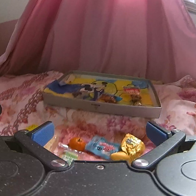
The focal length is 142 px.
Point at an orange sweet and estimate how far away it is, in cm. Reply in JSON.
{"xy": [77, 144], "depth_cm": 30.4}
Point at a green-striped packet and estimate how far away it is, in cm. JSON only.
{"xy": [70, 155], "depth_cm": 25.8}
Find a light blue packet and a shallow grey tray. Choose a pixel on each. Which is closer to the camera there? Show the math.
Light blue packet: pixel (102, 147), depth ≈ 31.4 cm
Shallow grey tray: pixel (98, 107), depth ≈ 38.7 cm
Depths: 31.4 < 38.7
Closer: light blue packet
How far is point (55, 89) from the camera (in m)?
0.47
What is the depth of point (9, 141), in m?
0.07
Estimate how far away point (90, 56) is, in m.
0.79
